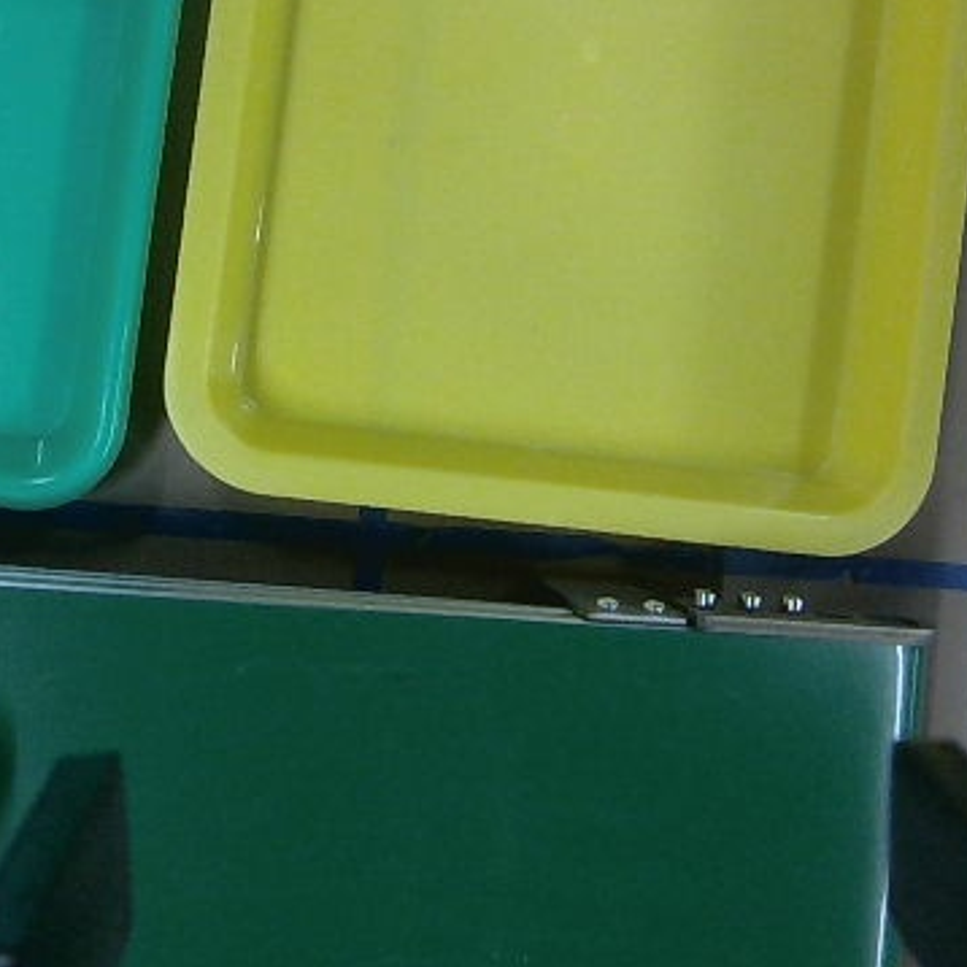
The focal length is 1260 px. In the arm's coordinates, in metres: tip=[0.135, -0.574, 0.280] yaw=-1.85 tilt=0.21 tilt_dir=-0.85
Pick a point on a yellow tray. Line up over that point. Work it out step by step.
Yellow tray: pixel (582, 171)
Where the gripper would land: (351, 544)
Gap right in the image ≈ 0.083 m
Gap up in the image ≈ 0.130 m
Image right, in the arm's axes = (cos(yaw), sin(yaw)) = (cos(-1.85), sin(-1.85)) = (-0.276, -0.961)
Image up, in the arm's axes = (-sin(yaw), cos(yaw)) = (0.961, -0.276)
Move = gap right * image right + gap up * image up = 0.083 * (-0.276, -0.961) + 0.130 * (0.961, -0.276) = (0.102, -0.116) m
Goal = tip + move = (0.135, -0.574) + (0.102, -0.116) = (0.237, -0.690) m
Length of the move = sqrt(0.102^2 + (-0.116)^2) = 0.154 m
Already lined up (within 0.02 m)? 0.154 >= 0.02, so no
